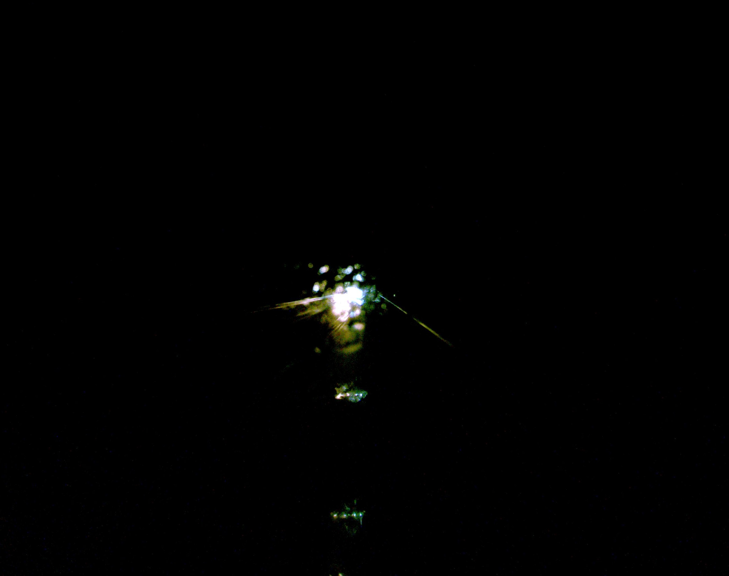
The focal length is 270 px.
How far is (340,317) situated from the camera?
15.2 meters

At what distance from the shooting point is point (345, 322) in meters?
12.6

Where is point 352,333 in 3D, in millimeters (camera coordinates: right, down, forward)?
(-585, 1580, 9294)

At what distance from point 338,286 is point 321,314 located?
19.6 m

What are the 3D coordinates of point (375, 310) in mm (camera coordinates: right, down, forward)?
(431, 1663, 19163)

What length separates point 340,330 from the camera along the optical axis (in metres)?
10.0

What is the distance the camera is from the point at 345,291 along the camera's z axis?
3588 cm

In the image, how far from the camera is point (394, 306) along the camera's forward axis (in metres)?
22.6

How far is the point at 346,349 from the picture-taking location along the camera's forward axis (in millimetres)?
7001

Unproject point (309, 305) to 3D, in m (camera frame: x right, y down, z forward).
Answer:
(-5.65, 1.74, 25.64)

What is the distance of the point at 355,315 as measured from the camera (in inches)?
621

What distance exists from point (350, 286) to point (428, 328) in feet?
85.9

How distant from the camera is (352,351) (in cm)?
680

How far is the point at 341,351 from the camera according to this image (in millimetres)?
6794
